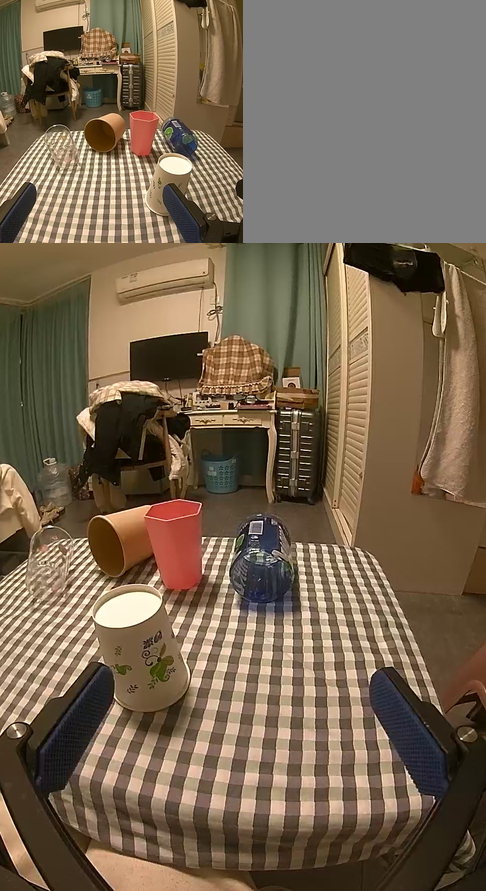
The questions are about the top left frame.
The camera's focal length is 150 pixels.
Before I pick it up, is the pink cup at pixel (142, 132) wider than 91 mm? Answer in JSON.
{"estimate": false}
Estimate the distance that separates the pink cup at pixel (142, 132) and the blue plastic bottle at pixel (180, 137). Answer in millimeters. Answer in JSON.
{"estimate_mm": 90}
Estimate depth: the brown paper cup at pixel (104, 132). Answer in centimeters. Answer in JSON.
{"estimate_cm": 42.8}
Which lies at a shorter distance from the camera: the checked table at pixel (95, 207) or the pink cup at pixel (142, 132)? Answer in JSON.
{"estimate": "checked table"}
